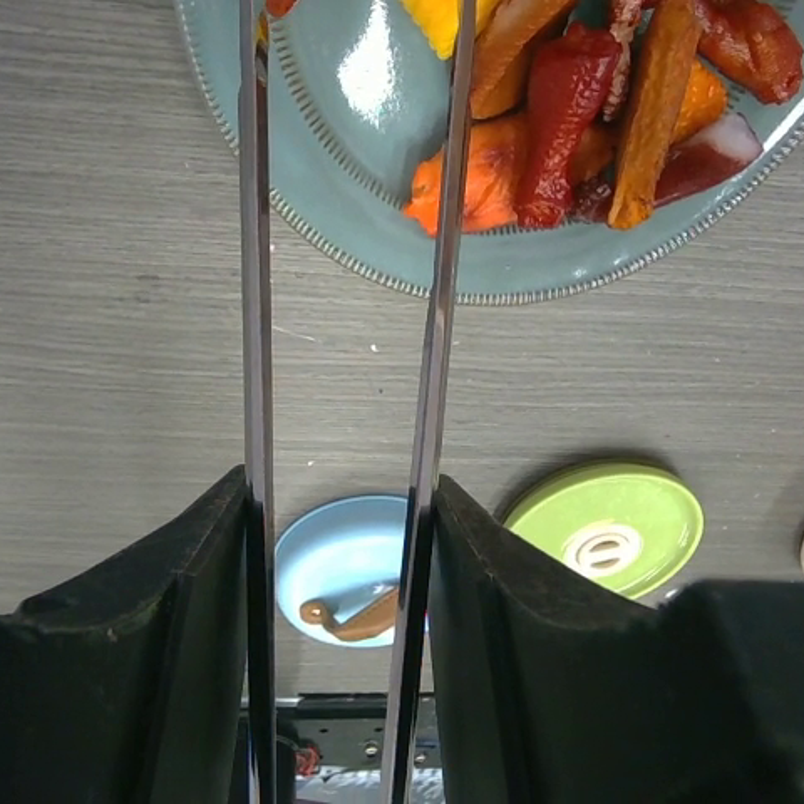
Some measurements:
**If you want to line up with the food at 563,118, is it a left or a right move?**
right

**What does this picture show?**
It shows a gripper's view of a tabletop with a plate of colourful food-like items, a small blue dish and a green oval object.

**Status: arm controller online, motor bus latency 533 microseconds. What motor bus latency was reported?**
533 microseconds

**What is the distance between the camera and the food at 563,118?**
190 mm

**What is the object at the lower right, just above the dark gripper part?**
It is a green oval object with a pale, slotted centre.

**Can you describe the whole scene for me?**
Two long metal gripper fingers reach over a grey wood-grain surface toward a blue-grey plate piled with red, orange and brown food-like items. Closer to the gripper are a small light blue dish holding a brown item and a green oval object with a pale centre. Dark gripper parts fill the lower corners.

